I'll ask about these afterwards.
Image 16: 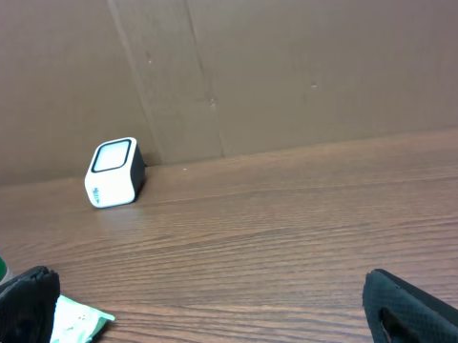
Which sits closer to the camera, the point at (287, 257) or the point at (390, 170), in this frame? Pretty sure it's the point at (287, 257).
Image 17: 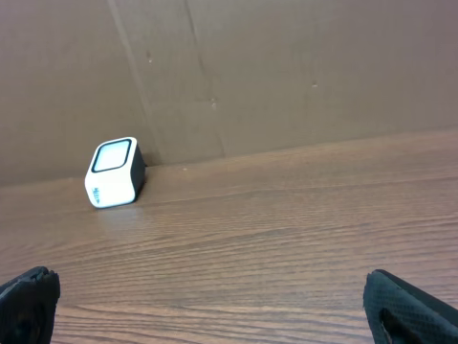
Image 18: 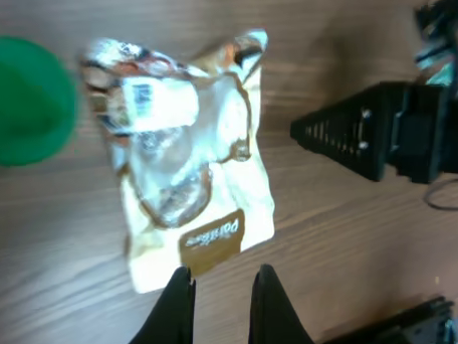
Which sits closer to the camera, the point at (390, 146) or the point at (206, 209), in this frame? The closer one is the point at (390, 146).
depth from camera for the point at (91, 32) Looks like 23.6 cm.
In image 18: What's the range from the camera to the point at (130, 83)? Its depth is about 21.9 cm.
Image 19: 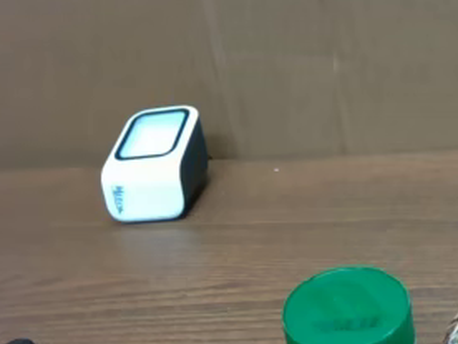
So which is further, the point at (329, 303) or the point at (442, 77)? the point at (442, 77)
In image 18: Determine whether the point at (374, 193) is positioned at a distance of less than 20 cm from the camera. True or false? False
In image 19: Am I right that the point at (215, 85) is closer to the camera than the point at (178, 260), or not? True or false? False
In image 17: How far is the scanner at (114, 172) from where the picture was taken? 55.0 cm, roughly.
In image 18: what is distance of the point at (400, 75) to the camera I'd estimate 38.5 cm.
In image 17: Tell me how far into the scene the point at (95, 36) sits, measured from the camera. Around 59.2 cm.
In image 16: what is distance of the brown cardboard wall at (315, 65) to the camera Approximately 54.4 cm.
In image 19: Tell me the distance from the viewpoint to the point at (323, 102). Roughly 63.5 cm from the viewpoint.
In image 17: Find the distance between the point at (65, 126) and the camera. That's 70.9 cm.
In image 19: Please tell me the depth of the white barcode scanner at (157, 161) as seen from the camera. It's roughly 58.2 cm from the lens.
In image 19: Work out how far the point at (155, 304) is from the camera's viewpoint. Its depth is about 45.5 cm.
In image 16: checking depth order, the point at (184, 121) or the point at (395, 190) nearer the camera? The closer one is the point at (395, 190).
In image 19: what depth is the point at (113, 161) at It's roughly 60.4 cm from the lens.
